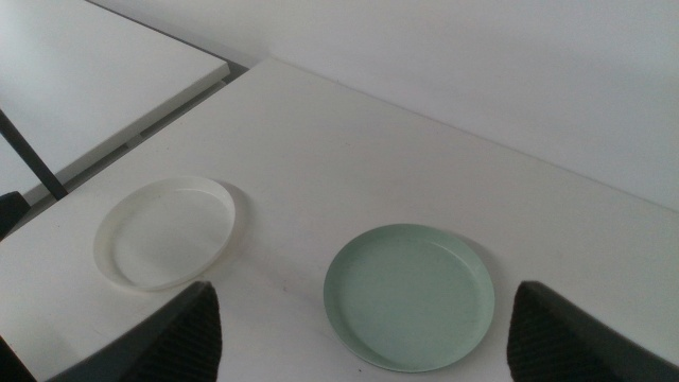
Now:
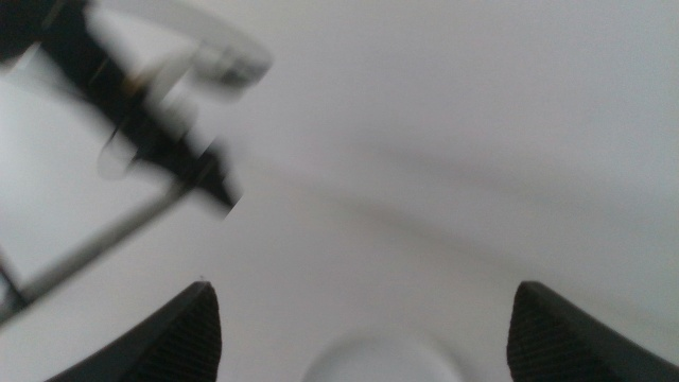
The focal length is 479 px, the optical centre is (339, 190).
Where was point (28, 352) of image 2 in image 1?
[69, 239]
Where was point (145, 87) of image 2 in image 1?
moved
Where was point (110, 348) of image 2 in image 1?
on the gripper
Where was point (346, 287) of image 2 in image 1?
[376, 184]
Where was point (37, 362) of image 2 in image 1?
[79, 248]
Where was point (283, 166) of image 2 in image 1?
[312, 62]
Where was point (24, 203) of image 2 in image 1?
[55, 98]
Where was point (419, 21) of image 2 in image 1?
out of view
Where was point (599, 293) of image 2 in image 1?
[641, 194]
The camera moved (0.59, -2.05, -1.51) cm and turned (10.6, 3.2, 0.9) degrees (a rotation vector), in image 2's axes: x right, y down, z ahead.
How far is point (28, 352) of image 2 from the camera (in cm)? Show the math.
Same point in image 1: (69, 239)
Lens distortion: small
Corrected for the turn = (69, 239) rotated by (-10.6, -3.2, -0.9) degrees = (23, 340)
Parallax in y = 340 - 352 = -12 px
Pixels from centre = 340 - 190 = 150 px
Depth = (focal length * move down - pixels from centre * move ahead) / parallax = (479 * (-2.05) - 150 * (-1.51)) / (-12) = (-981.95 - (-226.5)) / (-12) = -755.45 / (-12) = 63.0 cm
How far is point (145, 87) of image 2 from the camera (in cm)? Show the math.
Same point in image 1: it moved, so can't triangulate
Depth ≈ 41.2 cm
